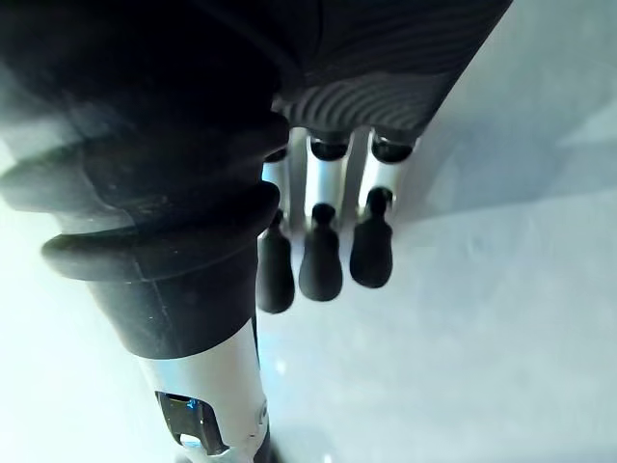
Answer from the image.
the point at 201,271 z-depth (centimeters) = 6.0
farther target (the point at 499,420, the point at 104,203) = point at 499,420
the point at 602,101/the point at 513,367 farther from lens = point at 513,367
the point at 445,347 depth from viewpoint (centimeters) = 13.2
Euclidean the point at 201,271–the point at 602,101 (centimeters) = 14.9
the point at 371,385 depth (centimeters) = 14.5
range the point at 104,203 to the point at 499,420 (centimeters) = 16.9
